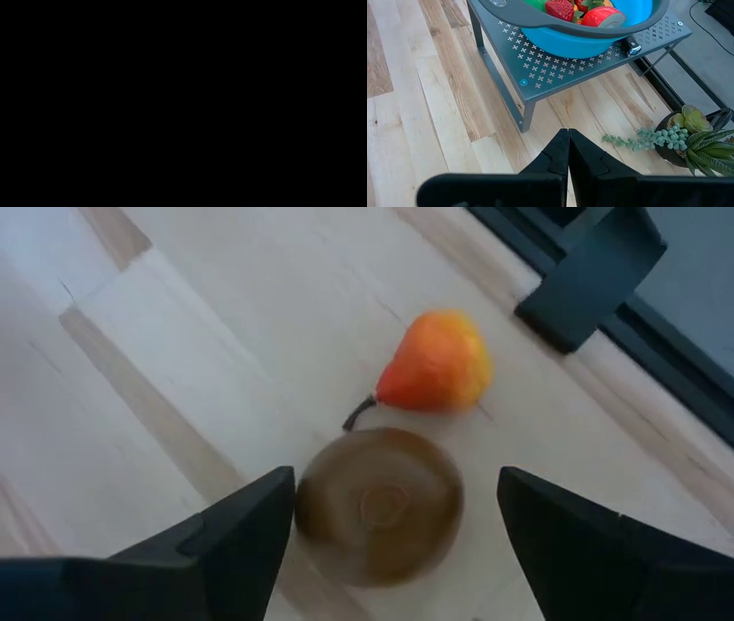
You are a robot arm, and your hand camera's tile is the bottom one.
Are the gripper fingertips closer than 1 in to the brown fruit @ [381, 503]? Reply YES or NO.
YES

